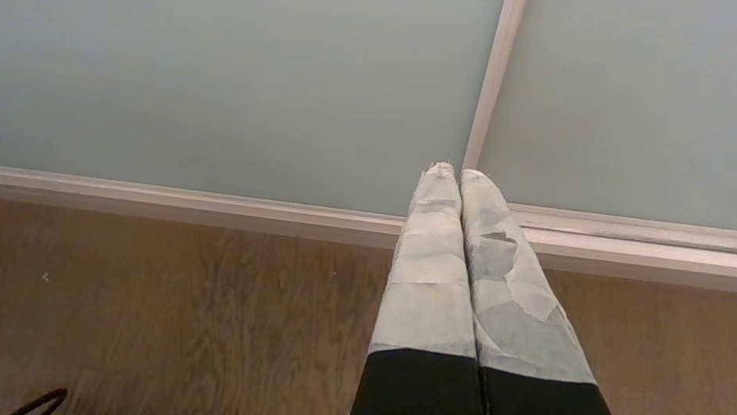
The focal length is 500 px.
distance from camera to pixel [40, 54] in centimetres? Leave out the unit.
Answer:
48.7
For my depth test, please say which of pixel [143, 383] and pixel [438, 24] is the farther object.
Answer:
pixel [143, 383]
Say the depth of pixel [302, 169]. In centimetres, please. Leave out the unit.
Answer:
59.6
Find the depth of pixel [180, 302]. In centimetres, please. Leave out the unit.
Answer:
72.0
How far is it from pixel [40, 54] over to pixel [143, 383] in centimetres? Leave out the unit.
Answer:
41.6
